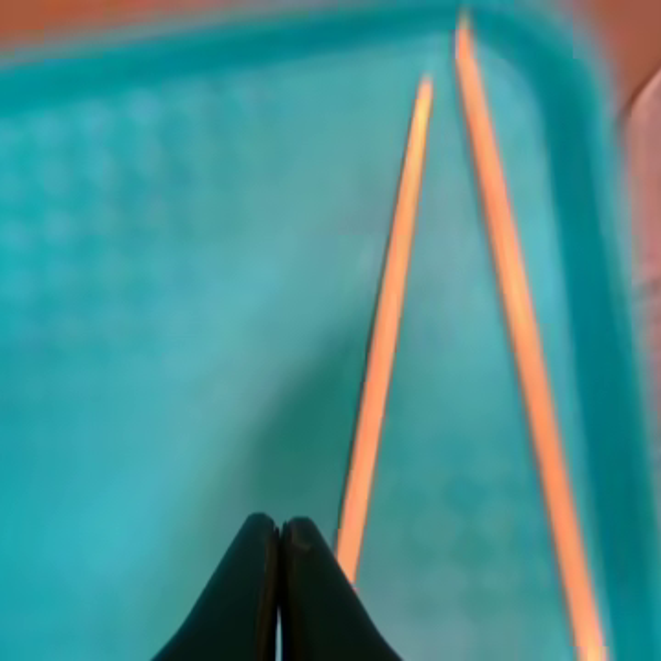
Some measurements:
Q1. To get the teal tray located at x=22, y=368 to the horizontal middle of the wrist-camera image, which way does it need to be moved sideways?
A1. right

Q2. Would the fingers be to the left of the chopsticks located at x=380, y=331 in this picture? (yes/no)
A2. yes

